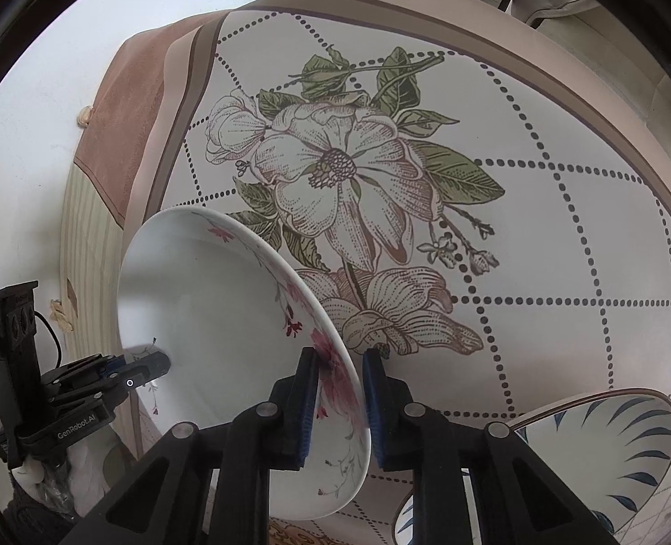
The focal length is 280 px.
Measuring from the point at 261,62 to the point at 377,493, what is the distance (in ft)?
0.922

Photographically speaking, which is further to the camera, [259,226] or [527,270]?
[259,226]

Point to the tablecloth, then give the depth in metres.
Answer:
(543, 204), 0.088 metres

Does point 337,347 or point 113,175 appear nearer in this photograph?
point 337,347

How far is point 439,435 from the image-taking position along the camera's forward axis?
6.3 cm

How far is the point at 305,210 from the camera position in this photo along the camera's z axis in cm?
13.1

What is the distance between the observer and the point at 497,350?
0.337 feet

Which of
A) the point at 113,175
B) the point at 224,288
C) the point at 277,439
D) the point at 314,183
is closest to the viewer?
the point at 277,439

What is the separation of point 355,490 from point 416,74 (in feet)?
0.648

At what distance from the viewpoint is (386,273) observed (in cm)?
11.9

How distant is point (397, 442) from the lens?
0.067 m

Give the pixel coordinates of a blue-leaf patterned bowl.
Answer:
(611, 451)

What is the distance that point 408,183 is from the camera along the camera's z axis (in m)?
0.111

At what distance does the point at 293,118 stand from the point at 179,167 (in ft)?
0.321

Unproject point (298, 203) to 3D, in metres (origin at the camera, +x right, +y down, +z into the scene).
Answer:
(-0.018, -0.034, 0.131)

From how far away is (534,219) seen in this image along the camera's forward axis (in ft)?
0.297

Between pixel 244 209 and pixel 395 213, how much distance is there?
8.2 centimetres

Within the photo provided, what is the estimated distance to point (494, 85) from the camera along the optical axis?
8.7cm

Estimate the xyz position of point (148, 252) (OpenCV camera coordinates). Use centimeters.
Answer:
(-12.2, -1.5, 15.2)
